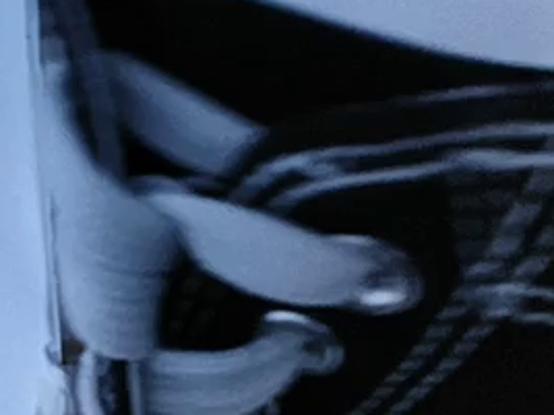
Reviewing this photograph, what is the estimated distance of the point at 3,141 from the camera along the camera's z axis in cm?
18.1

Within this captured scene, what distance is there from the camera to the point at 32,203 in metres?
0.199

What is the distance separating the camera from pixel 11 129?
7.14 inches

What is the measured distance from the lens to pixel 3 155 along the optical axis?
0.183 metres

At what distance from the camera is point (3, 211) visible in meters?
0.192

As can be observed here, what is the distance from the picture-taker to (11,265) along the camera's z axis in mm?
203
